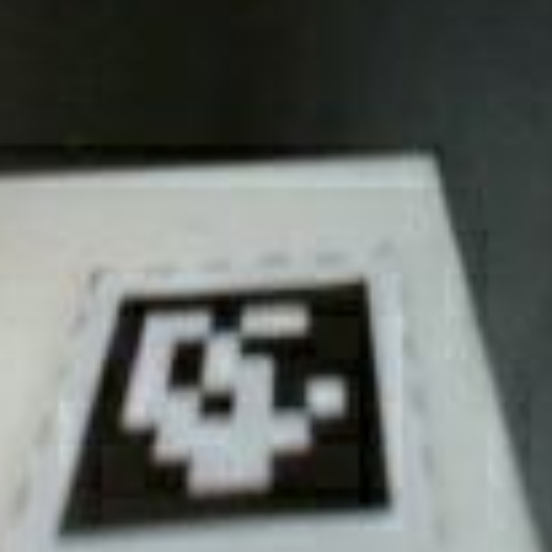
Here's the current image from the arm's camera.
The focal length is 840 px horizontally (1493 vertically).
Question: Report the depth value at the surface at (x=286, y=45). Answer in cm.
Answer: 13 centimetres.

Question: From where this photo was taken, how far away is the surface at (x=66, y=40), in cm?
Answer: 13 centimetres.

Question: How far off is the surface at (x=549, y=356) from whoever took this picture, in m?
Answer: 0.14 metres.

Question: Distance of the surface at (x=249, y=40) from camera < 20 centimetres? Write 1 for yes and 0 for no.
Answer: 1

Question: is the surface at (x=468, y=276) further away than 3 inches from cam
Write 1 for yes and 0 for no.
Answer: 1

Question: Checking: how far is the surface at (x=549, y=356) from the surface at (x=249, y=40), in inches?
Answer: 2 inches.

